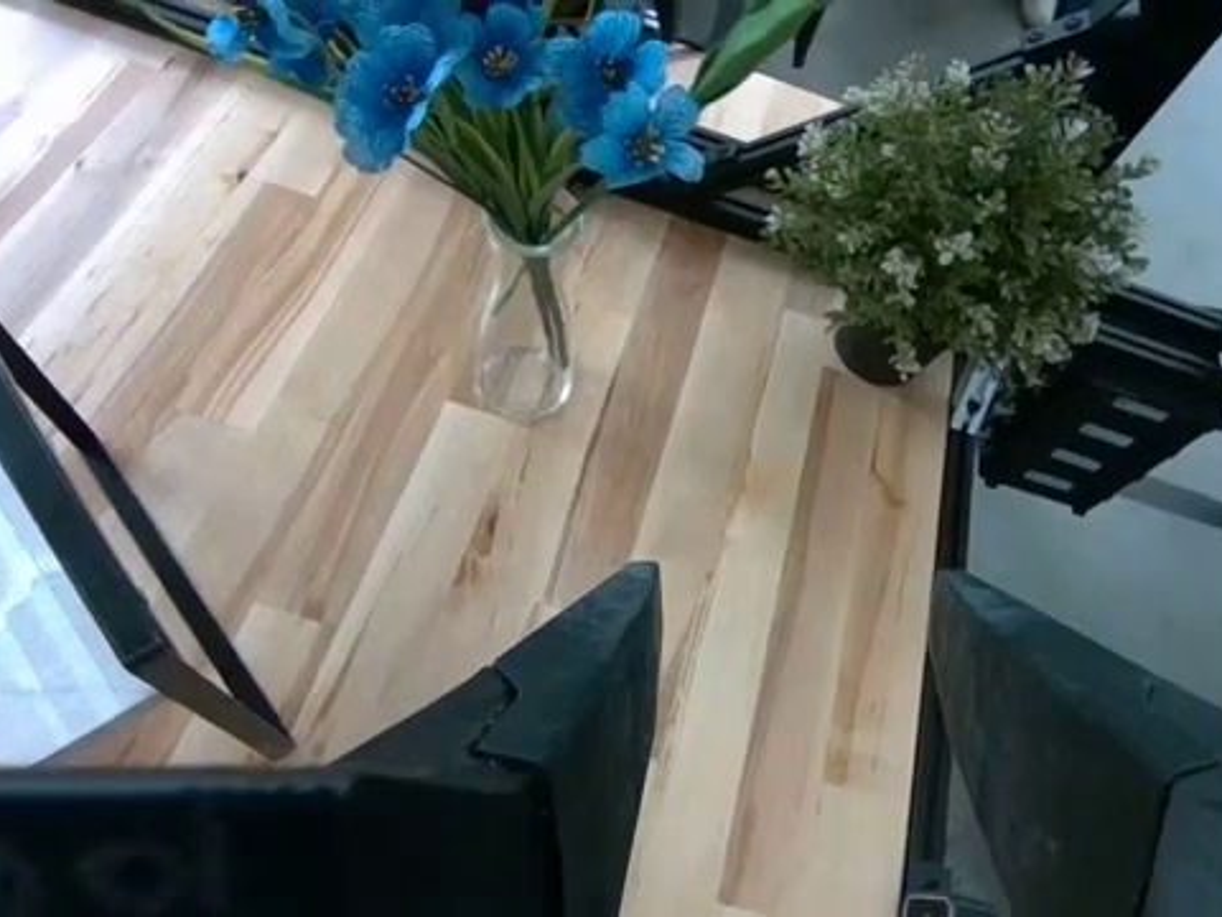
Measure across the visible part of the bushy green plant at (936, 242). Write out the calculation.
Physical span ≈ 16.7 cm
Edge pixels: (838, 322), (1099, 111)
Span in pixels = sqrt((1099 - 838)^2 + (322 - 111)^2) = 336 px
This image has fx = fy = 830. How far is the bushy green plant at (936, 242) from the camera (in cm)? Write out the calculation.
Depth = focal length * physical span / span in pixels = 830 * 16.7 / 336 = 41.3 cm
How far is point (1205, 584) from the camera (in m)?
1.707
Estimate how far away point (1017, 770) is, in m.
0.081
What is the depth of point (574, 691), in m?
0.070
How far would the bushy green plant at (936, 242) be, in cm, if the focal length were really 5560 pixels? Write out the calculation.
Depth = focal length * physical span / span in pixels = 5560 * 16.7 / 336 = 276.3 cm
